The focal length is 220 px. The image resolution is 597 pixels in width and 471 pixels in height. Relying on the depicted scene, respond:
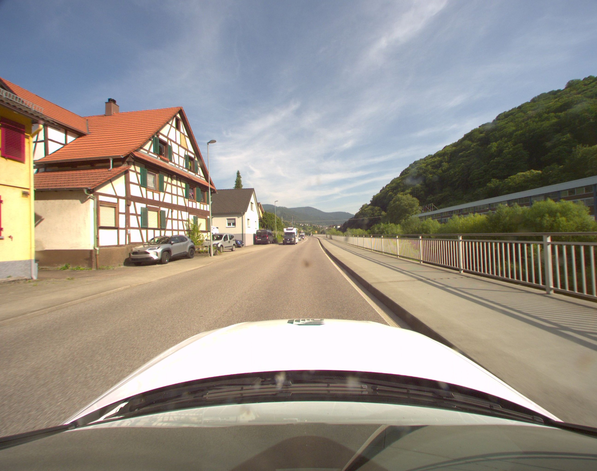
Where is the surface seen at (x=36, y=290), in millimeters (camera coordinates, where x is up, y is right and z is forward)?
(-1581, -7616, 6386)

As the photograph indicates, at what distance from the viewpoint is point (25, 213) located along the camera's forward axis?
763 cm

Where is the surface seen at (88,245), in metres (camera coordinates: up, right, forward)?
(-0.51, -10.18, 10.61)

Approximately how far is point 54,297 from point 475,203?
92.0 m

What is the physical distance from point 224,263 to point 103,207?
6486mm

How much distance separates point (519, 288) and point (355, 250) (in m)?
13.0

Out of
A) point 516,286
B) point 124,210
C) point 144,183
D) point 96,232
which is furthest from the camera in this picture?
point 144,183

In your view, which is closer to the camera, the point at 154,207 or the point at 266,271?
the point at 266,271

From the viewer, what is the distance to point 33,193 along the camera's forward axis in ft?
25.6

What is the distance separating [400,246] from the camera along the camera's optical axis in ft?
36.8

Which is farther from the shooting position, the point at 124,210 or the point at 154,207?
the point at 154,207

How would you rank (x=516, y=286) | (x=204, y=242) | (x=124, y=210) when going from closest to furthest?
(x=516, y=286)
(x=124, y=210)
(x=204, y=242)

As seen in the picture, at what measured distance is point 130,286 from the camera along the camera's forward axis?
678 cm

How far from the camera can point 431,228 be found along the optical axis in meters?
60.9

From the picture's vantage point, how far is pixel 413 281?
20.0ft

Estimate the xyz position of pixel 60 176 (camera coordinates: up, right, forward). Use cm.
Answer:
(314, -1327, 1226)

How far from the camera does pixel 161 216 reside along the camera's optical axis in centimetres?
1492

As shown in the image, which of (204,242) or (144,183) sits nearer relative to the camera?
(144,183)

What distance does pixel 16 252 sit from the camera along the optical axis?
7382 millimetres

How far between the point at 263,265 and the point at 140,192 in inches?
353

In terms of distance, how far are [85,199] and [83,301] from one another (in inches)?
316

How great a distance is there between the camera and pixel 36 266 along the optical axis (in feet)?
25.6

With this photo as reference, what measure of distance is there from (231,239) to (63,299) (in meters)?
15.8
